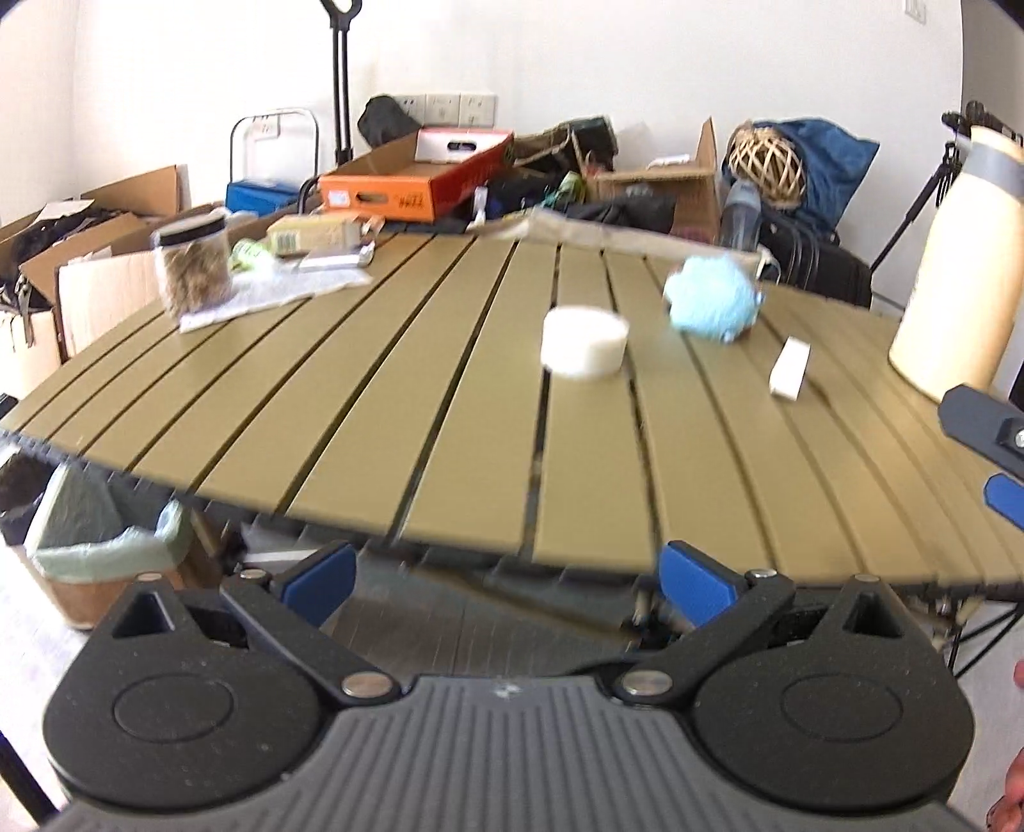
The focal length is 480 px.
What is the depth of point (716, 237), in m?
0.737
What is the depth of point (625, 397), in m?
0.314
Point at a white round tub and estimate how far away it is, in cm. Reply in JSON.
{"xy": [583, 340], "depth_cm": 32.3}
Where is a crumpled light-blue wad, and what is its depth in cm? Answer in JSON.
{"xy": [714, 297], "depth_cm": 39.8}
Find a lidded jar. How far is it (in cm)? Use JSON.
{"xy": [191, 268], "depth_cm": 39.1}
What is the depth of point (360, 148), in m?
1.024
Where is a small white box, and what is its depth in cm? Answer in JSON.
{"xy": [788, 367], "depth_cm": 33.0}
